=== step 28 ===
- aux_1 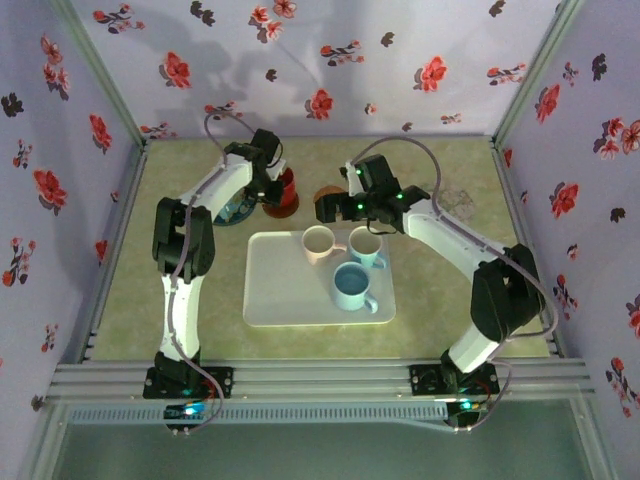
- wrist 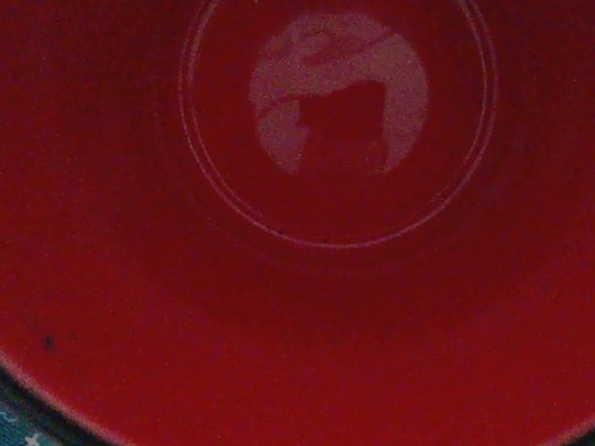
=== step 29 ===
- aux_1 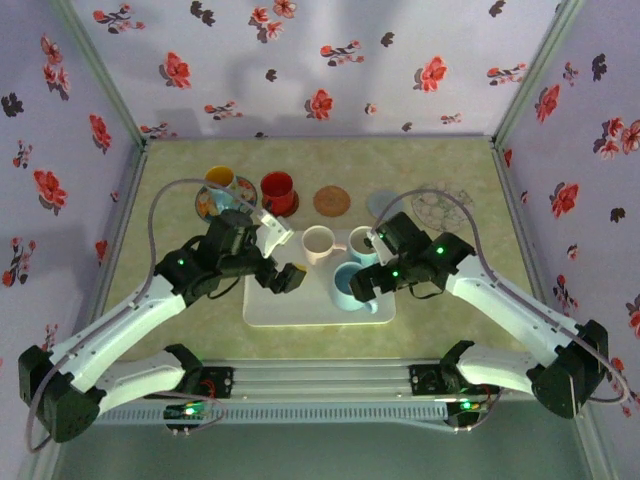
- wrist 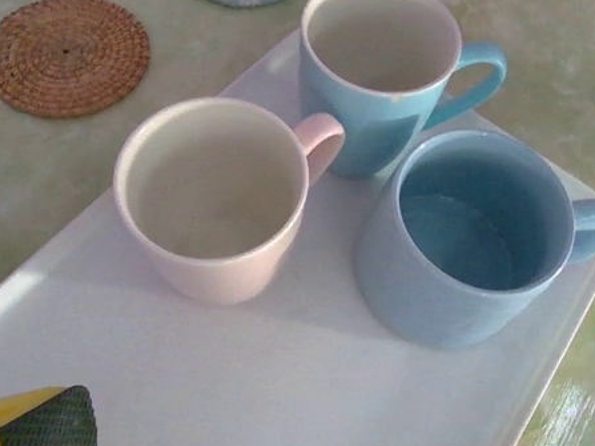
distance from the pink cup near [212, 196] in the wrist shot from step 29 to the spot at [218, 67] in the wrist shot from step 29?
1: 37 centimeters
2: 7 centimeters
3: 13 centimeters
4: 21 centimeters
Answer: 3
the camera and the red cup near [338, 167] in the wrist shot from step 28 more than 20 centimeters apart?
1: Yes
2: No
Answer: 2
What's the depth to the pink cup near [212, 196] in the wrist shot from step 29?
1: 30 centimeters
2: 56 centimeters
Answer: 1
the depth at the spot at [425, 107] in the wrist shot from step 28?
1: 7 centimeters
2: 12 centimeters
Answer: 2
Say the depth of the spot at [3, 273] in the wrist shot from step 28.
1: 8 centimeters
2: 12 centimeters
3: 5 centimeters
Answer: 3
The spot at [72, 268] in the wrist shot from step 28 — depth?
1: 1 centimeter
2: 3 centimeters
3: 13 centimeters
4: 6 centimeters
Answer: 4
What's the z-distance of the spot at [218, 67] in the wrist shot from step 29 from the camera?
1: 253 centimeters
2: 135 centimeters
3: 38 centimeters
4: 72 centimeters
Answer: 3
